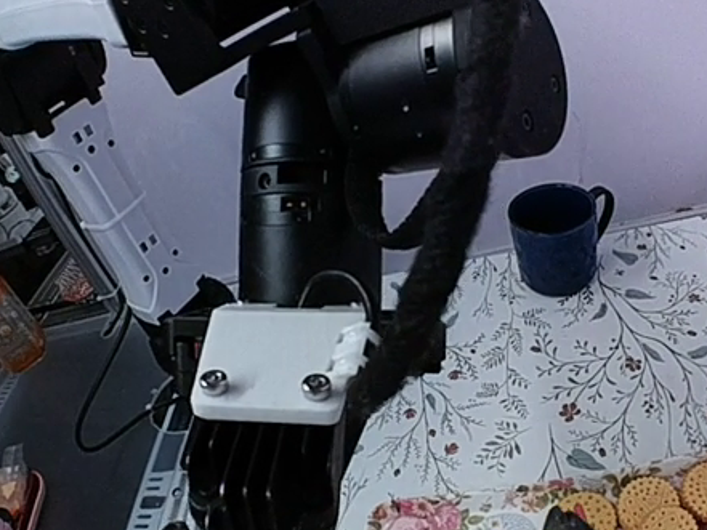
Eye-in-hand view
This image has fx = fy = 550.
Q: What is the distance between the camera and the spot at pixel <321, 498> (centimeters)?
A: Estimated at 10.9 cm.
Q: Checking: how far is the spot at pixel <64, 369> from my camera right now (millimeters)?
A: It's roughly 709 mm from the lens.
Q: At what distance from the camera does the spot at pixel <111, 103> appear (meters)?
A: It's about 0.617 m away.
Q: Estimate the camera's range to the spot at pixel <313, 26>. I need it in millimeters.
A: Approximately 161 mm.
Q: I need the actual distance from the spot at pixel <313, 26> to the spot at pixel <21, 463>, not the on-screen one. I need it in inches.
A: Roughly 23.8 in.
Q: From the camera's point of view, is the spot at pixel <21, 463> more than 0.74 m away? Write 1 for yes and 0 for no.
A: 0
